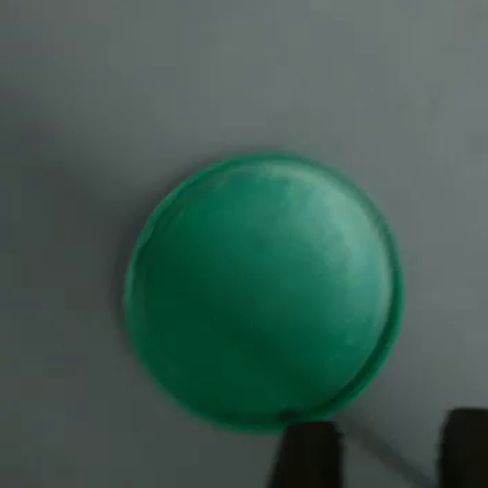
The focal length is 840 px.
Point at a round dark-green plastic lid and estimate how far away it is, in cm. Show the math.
Position in the image: (263, 292)
Endpoints: (208, 417), (322, 166)
Size in pixels = √((322 − 208)² + (417 − 166)²) = 276 px
Physical size ≈ 8.8 cm
Depth = focal length × physical size ÷ size in pixels = 840 × 8.8 ÷ 276 = 26.8 cm
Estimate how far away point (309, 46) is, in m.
0.277
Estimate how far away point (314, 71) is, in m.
0.277
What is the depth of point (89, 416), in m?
0.276
